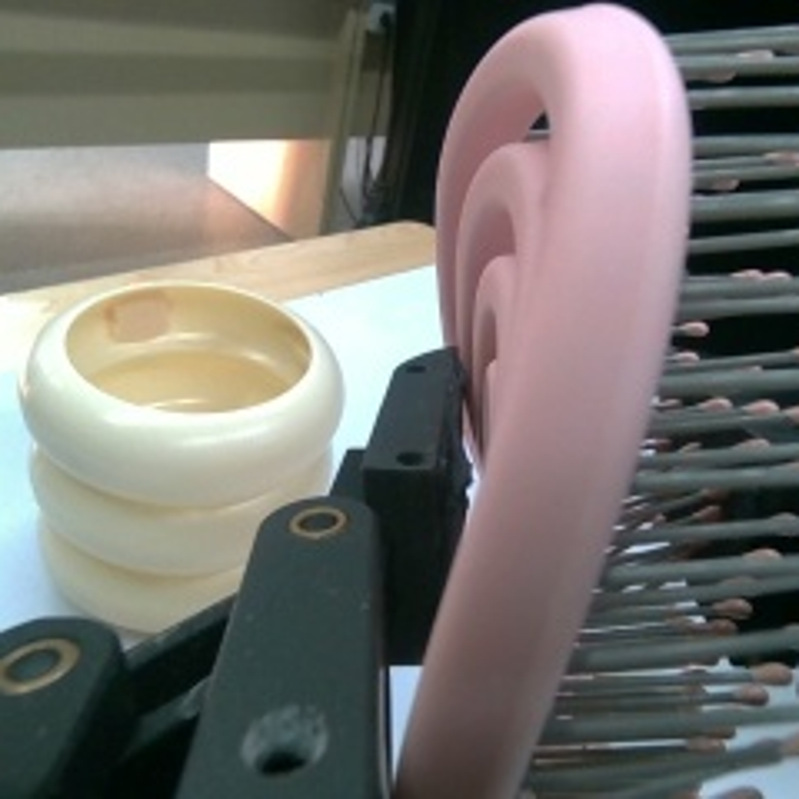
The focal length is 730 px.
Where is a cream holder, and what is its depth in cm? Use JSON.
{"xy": [181, 381], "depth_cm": 28.5}
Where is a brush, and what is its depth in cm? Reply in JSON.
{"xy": [564, 610], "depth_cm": 5.2}
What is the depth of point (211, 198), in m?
2.058
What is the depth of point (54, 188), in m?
1.905
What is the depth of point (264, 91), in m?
1.613
